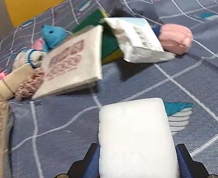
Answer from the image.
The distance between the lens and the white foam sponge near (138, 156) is 100 mm.
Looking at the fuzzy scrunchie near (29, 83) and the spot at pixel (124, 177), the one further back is the fuzzy scrunchie near (29, 83).
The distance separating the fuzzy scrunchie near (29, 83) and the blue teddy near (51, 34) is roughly 156 mm.
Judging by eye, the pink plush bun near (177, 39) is 227 mm from the camera.
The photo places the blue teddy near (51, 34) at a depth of 369 mm.
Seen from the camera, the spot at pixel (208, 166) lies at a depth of 112 mm.
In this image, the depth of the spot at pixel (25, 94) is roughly 269 mm.
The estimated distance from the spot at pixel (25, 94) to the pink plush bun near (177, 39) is 273 mm.
